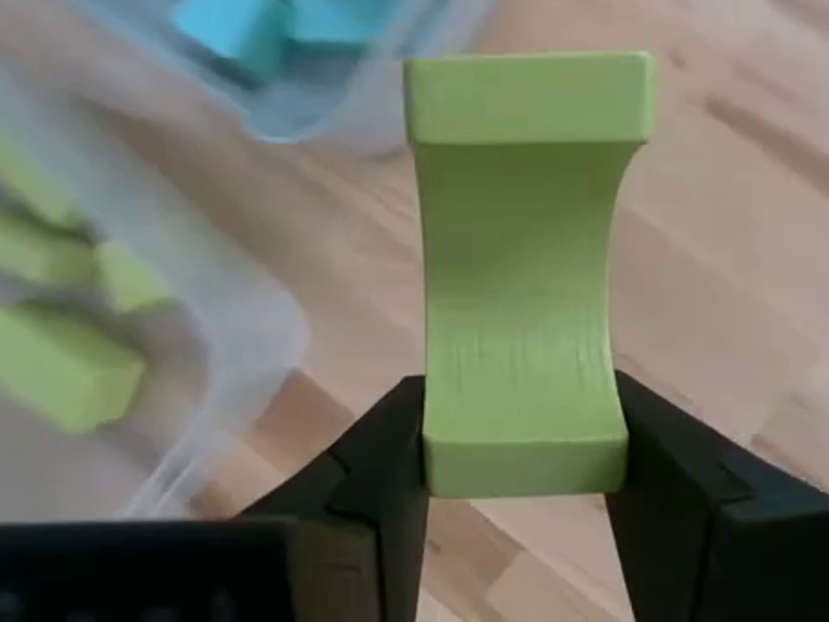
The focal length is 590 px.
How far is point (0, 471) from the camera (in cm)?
29.2
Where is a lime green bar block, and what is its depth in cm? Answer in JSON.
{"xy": [529, 125], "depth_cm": 7.2}
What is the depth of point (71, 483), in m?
0.28
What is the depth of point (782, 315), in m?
0.22
